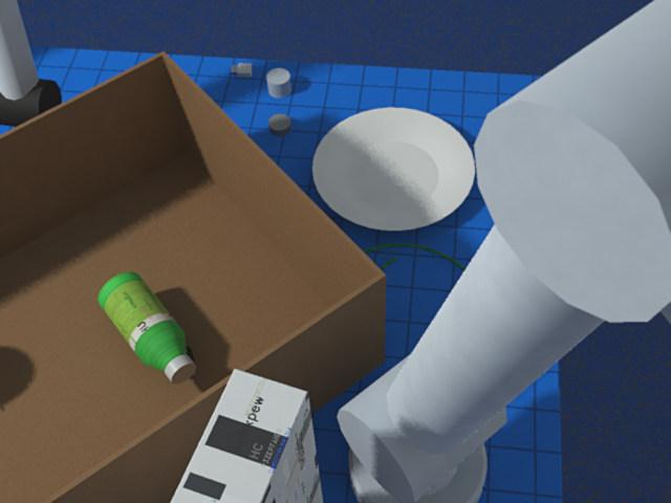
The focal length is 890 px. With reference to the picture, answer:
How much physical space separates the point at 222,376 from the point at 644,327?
1307mm

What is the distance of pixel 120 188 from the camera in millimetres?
1117

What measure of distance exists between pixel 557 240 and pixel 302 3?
7.977 ft

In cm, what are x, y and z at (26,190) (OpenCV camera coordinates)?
(-35.4, -7.0, 102.2)

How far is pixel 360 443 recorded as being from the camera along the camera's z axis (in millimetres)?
792

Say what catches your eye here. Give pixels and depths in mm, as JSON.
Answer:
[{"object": "bottle", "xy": [147, 326], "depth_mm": 935}, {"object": "cap", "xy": [279, 83], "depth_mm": 1191}, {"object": "plate", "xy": [393, 169], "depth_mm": 1124}, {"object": "plug", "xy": [242, 69], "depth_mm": 1232}]

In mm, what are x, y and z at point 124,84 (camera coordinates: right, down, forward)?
(-240, -190, 1011)

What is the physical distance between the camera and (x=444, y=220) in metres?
1.079

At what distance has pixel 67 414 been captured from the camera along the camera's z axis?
3.096 feet

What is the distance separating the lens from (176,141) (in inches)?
44.39

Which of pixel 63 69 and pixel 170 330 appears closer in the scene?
pixel 170 330

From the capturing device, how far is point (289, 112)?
46.99 inches

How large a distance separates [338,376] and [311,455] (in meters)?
0.215

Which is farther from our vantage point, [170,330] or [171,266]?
[171,266]

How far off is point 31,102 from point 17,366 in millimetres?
310

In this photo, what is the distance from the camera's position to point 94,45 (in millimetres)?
2600

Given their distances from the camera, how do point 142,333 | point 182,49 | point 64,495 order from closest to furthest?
point 64,495, point 142,333, point 182,49

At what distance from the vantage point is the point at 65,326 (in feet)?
3.305
